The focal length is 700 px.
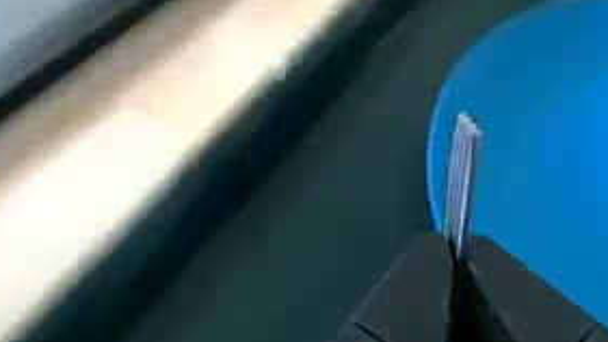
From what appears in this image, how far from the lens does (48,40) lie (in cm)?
33.8

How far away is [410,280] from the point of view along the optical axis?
0.282ft

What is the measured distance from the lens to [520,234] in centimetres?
26.1

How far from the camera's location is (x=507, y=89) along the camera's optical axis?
0.299 metres

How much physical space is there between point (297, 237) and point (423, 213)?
0.167 feet

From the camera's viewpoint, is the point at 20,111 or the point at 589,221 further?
the point at 20,111

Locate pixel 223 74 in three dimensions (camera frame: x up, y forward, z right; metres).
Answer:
(0.046, 0.338, -0.037)

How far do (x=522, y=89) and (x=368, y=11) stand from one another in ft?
0.280

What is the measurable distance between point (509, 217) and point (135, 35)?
0.204m

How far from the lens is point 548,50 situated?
31.4 cm

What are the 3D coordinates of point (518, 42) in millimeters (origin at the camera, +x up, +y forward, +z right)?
(59, 312, 99)

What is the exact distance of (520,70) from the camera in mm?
306

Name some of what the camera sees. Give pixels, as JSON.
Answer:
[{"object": "tines", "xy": [459, 163]}]

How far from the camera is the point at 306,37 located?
352mm

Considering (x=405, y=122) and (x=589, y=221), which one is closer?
(x=589, y=221)

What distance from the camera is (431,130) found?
279mm

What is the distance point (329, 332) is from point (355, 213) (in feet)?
0.172

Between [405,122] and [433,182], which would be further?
[405,122]
